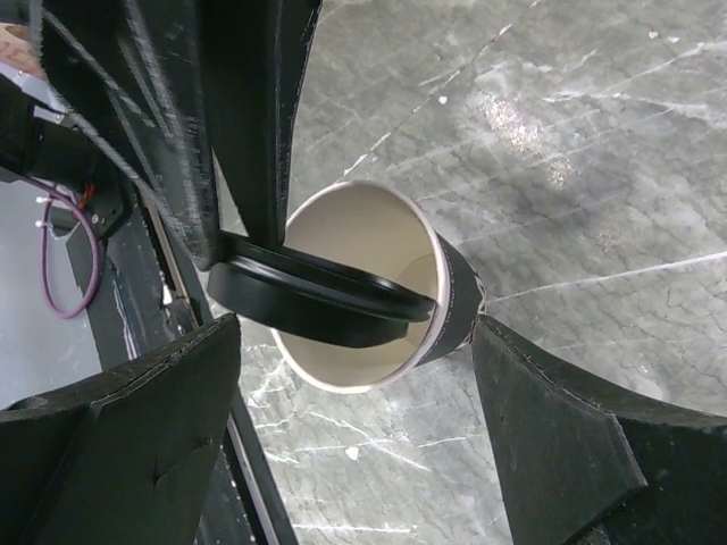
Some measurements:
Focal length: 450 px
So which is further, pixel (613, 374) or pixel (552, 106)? pixel (552, 106)
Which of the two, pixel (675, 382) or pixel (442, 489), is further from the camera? pixel (442, 489)
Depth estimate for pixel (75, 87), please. roughly 132 mm
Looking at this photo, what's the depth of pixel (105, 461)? roughly 74 mm
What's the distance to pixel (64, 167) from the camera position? roughly 467 mm
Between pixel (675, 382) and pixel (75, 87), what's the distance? roughly 273 mm
